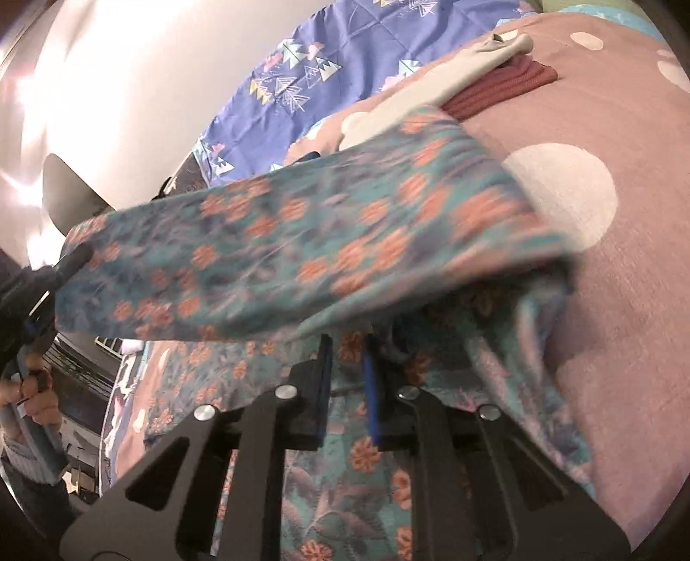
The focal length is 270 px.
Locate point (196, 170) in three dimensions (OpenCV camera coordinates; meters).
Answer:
(-0.660, -0.461, 0.974)

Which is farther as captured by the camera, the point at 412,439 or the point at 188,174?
the point at 188,174

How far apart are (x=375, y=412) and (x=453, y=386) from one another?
0.031 meters

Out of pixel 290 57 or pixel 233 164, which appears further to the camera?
pixel 233 164

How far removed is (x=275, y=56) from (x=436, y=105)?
906mm

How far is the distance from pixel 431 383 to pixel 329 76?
3.022 ft

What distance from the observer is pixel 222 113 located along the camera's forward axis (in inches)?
33.39

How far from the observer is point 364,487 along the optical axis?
0.073 metres

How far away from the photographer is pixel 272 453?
55 mm

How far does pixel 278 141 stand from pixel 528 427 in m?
0.986

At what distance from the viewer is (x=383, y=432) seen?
0.065 meters

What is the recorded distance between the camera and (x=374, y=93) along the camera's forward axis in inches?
26.76

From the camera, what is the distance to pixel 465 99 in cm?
15.1

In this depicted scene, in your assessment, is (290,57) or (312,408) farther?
(290,57)

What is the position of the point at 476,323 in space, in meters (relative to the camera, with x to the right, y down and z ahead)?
(0.047, 0.018, 0.085)

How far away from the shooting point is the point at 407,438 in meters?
0.065

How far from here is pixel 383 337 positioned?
0.108 m

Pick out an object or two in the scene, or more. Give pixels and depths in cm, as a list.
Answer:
- cloth (345, 496): 7.5 cm
